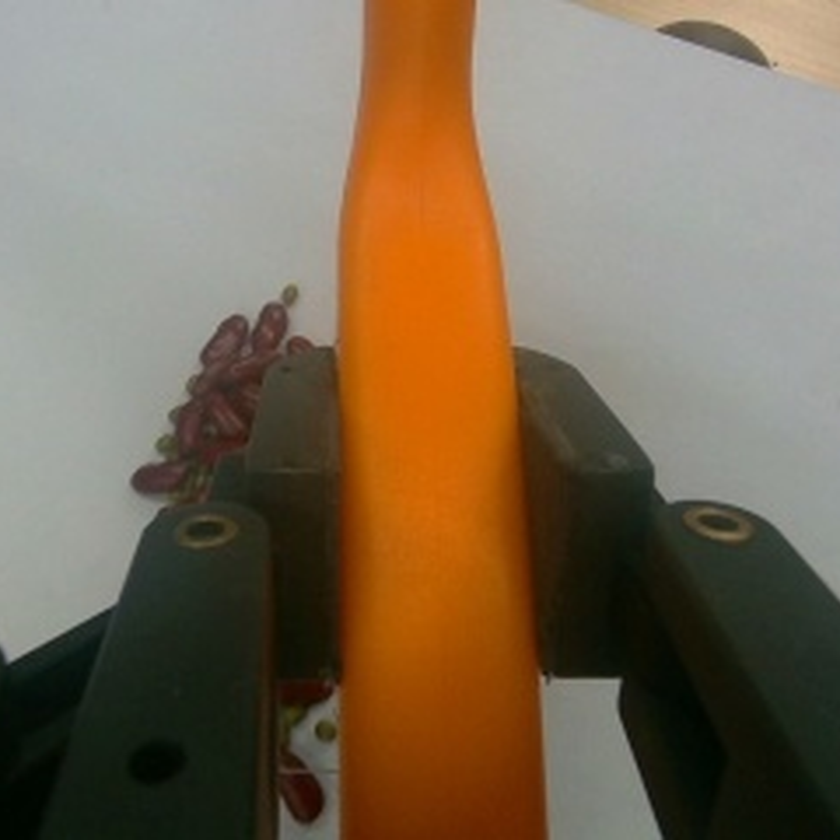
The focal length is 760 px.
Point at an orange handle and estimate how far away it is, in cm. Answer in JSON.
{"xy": [439, 757], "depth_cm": 6.7}
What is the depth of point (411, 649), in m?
0.073
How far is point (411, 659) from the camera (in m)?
0.073
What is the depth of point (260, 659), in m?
0.056
